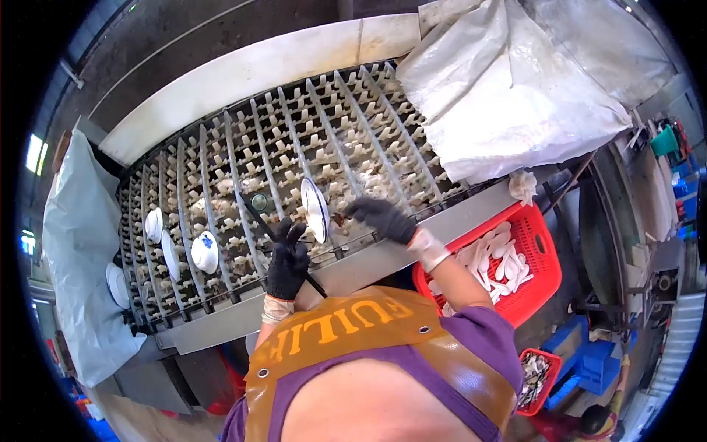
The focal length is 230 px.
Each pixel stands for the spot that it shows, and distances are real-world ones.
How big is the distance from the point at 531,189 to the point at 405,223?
19.06 inches

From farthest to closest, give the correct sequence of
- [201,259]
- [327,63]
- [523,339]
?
[523,339] → [327,63] → [201,259]

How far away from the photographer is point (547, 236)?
2.039 ft

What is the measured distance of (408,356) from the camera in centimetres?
17.9

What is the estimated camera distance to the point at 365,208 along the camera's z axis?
16.68 inches

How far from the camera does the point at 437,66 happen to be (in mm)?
609

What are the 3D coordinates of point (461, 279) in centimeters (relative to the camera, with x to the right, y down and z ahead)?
(18.1, 12.0, 41.0)

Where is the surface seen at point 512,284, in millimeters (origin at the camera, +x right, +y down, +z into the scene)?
(562, 257, 737)

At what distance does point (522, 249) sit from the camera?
2.468 feet

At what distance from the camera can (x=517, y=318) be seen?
598 mm

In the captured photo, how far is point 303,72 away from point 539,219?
3.111 feet

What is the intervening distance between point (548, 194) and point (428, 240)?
1.53 meters

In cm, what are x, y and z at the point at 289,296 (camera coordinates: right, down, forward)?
(-16.1, 15.6, 41.7)

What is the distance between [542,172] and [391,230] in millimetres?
871

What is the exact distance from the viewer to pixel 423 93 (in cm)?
65.2

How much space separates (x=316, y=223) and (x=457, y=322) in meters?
0.42

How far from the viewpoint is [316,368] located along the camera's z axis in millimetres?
175

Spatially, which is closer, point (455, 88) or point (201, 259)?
point (201, 259)

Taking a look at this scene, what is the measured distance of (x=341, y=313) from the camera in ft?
0.91

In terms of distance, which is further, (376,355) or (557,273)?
(557,273)

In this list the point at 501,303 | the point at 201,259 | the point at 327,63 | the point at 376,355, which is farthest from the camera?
the point at 501,303

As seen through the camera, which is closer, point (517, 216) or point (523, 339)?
point (517, 216)

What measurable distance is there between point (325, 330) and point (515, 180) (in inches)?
25.64
